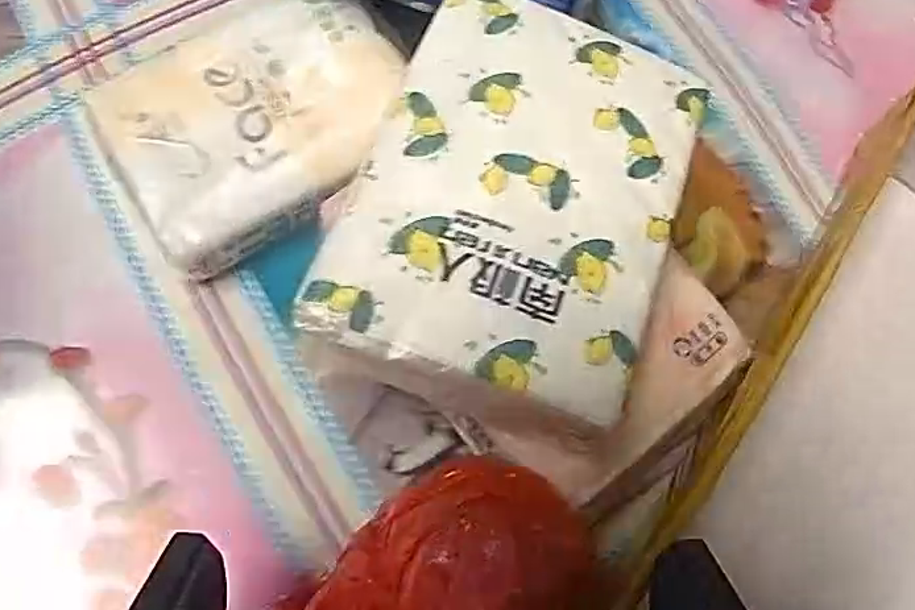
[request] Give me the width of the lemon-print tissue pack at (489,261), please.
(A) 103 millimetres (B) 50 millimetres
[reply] B
